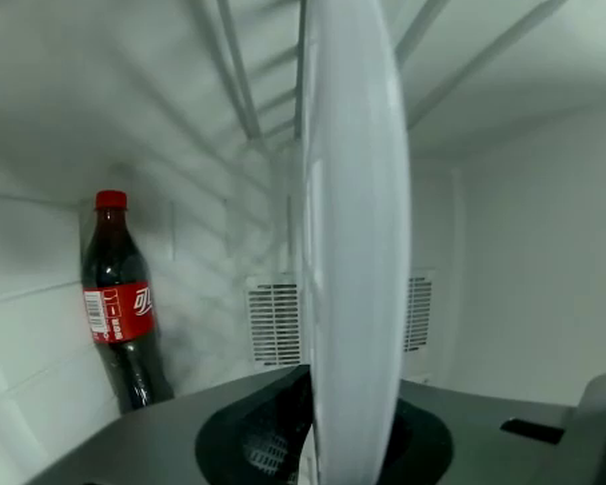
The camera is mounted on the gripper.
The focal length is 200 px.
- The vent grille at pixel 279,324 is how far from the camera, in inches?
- 7.2 inches.
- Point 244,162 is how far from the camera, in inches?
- 7.3 inches.
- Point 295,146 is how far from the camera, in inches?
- 7.2 inches.
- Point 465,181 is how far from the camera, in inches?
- 6.9 inches.
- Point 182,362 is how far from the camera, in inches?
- 6.9 inches.
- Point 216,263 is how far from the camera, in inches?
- 7.2 inches.
